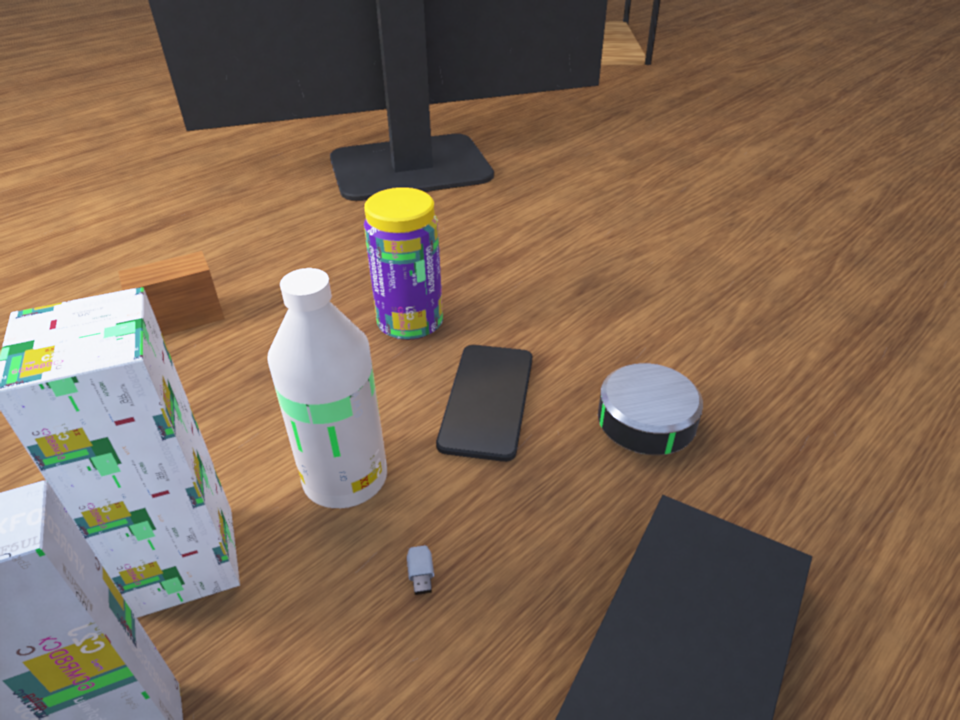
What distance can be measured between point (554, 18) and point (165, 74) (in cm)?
84.1

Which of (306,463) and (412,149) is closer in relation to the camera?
(306,463)

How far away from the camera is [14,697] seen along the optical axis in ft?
1.025

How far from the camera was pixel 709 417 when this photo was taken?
59.8 cm

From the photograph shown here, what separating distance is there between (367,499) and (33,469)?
0.282m

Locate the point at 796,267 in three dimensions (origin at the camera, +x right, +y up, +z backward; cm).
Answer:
(36.6, 10.7, -78.3)

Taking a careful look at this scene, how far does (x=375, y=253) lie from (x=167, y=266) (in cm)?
22.5

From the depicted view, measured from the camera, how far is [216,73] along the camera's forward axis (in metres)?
0.843

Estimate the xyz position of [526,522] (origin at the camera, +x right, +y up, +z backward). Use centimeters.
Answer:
(3.5, -12.3, -51.4)

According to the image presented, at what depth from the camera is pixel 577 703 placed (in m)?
0.381

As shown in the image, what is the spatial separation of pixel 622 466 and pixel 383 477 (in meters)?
0.195

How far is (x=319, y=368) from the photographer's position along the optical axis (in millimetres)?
440

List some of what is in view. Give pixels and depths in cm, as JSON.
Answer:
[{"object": "bottle", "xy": [327, 395], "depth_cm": 45.0}, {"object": "block", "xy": [177, 291], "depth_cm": 67.3}]

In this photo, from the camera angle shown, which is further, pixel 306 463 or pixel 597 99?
pixel 597 99

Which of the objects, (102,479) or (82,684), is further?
(102,479)

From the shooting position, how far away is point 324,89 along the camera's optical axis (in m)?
0.891

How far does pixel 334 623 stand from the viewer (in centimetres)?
45.3

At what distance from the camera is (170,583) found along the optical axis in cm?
44.8
